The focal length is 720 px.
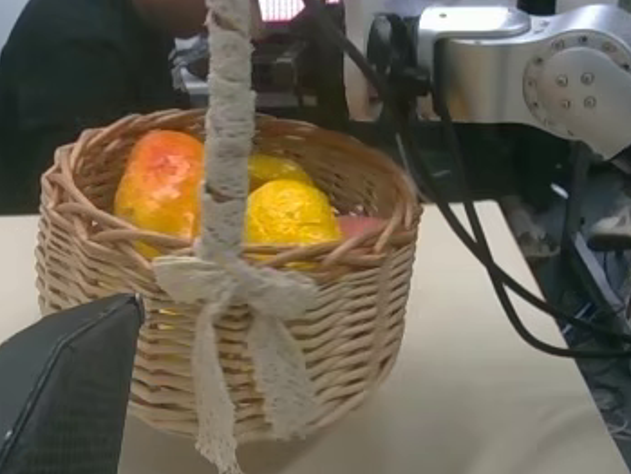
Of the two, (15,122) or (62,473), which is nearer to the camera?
(62,473)

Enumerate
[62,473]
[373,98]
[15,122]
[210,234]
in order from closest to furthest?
1. [62,473]
2. [210,234]
3. [373,98]
4. [15,122]

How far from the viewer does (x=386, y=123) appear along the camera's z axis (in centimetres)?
36.3

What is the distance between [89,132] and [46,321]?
32.8 centimetres

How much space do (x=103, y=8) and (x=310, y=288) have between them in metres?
0.782

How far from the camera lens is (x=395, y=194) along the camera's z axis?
1.215 feet

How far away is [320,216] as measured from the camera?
0.351 meters

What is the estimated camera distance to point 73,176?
0.353 metres

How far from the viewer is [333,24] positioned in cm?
32.0

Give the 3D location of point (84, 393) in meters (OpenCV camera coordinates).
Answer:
(-0.025, 0.017, 0.076)

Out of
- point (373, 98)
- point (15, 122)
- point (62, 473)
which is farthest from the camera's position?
point (15, 122)

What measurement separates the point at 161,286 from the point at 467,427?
216 mm

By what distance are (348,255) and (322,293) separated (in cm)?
1.9

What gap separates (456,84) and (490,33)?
27 mm

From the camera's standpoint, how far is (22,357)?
0.247 ft

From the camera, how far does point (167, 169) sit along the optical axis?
36.6 cm

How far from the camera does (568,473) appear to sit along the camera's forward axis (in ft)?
1.197

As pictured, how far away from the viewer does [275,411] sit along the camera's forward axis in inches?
11.78

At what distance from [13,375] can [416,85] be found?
0.985 ft

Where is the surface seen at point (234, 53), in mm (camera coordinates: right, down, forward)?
(-26, -59, 232)

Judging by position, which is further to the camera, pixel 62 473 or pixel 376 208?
pixel 376 208

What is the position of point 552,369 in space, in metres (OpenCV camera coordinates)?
(0.146, 0.082, 0.440)

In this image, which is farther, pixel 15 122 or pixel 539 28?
pixel 15 122
